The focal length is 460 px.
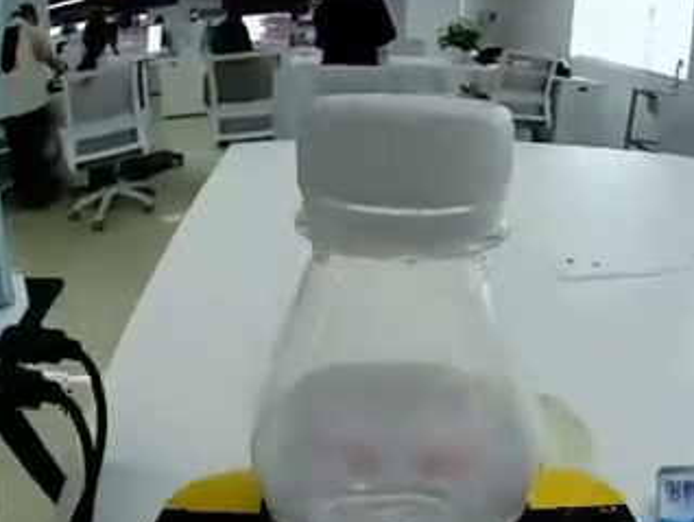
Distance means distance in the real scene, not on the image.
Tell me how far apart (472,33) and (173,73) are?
3.252m

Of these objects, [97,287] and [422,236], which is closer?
[422,236]

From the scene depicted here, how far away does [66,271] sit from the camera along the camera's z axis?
199.6 cm

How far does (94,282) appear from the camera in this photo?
190.3 centimetres

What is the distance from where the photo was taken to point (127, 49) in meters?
2.771

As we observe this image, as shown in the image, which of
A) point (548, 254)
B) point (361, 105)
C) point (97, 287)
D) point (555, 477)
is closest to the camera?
point (361, 105)

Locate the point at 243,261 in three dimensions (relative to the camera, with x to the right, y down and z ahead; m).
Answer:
(-0.115, 0.000, 0.503)

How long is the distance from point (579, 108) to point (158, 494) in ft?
11.681

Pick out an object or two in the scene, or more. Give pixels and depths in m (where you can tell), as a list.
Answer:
- black cable [14,402]
- white table [644,315]: 0.394 m
- clear plastic bottle [398,402]

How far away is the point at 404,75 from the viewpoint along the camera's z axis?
102.7 cm

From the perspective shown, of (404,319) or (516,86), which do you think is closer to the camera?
(404,319)

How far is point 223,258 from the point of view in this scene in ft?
1.663

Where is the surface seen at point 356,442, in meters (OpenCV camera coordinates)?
(0.001, 0.028, 0.069)

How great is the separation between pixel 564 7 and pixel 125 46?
13.461ft

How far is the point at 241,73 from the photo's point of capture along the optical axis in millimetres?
2234

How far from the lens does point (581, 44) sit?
3.721 m

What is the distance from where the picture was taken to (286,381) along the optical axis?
0.247ft

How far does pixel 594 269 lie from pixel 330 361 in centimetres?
50.2
